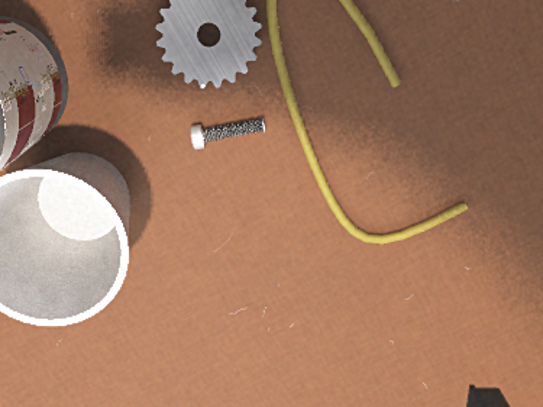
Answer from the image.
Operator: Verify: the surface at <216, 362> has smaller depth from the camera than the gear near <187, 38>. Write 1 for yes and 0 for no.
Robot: 0
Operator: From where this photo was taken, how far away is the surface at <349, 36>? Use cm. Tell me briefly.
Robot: From the viewpoint of this photo, the surface at <349, 36> is 36.2 cm away.
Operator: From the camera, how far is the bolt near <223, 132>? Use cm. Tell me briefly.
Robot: The bolt near <223, 132> has a depth from the camera of 36.5 cm.
